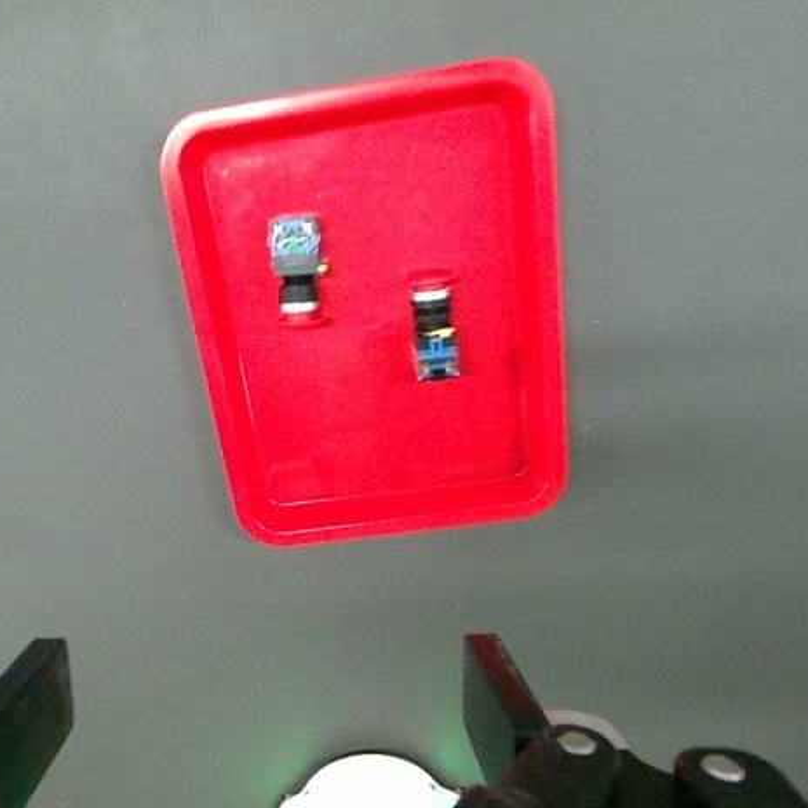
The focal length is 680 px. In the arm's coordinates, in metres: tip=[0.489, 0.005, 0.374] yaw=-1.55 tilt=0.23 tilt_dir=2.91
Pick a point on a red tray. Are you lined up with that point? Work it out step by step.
Red tray: at (420, 169)
Where the gripper would land: (325, 353)
Gap right in the image ≈ 0.071 m
Gap up in the image ≈ 0.134 m
Image right, in the arm's axes = (cos(yaw), sin(yaw)) = (cos(-1.55), sin(-1.55)) = (0.021, -1.000)
Image up, in the arm's axes = (-sin(yaw), cos(yaw)) = (1.000, 0.021)
Move = gap right × image right + gap up × image up = 0.071 × (0.021, -1.000) + 0.134 × (1.000, 0.021) = (0.135, -0.068) m
Target = tip + move = (0.489, 0.005) + (0.135, -0.068) = (0.624, -0.063) m
Length of the move = √(0.135² + (-0.068)²) = 0.151 m
Lined up (within 0.02 m)? 0.151 ≥ 0.02, so no
